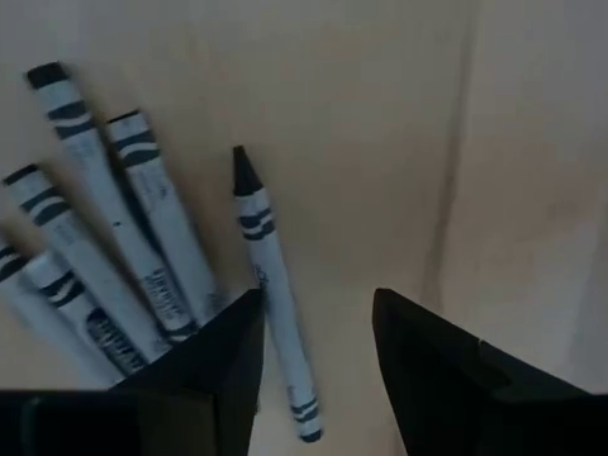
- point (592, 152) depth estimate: 11 cm
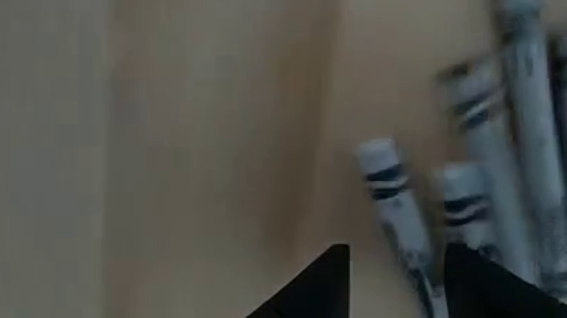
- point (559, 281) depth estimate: 10 cm
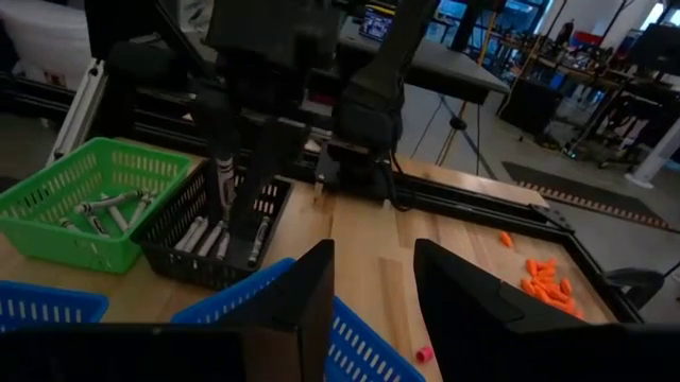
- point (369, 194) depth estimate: 52 cm
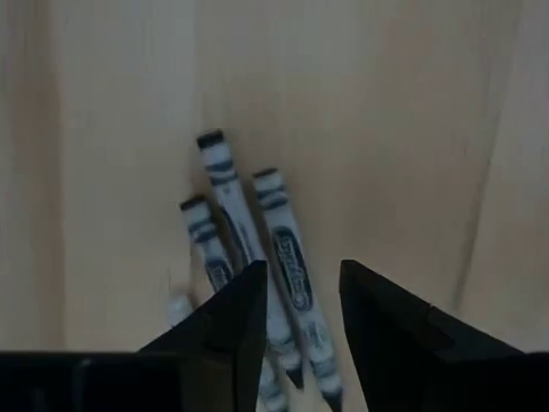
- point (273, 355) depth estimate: 13 cm
